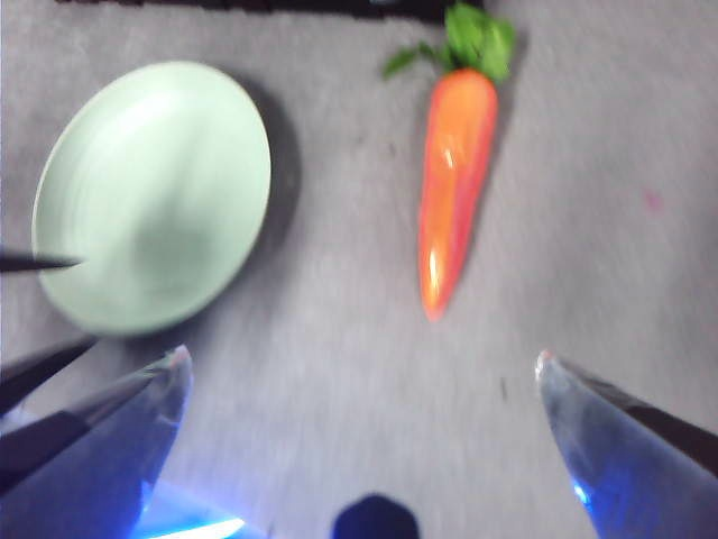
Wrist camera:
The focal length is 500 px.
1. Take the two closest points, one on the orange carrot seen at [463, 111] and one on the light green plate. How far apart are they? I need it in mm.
88
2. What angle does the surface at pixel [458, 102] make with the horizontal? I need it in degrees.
8
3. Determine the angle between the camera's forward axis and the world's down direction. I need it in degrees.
21
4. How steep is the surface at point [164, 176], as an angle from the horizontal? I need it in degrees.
1
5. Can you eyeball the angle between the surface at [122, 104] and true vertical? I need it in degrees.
36
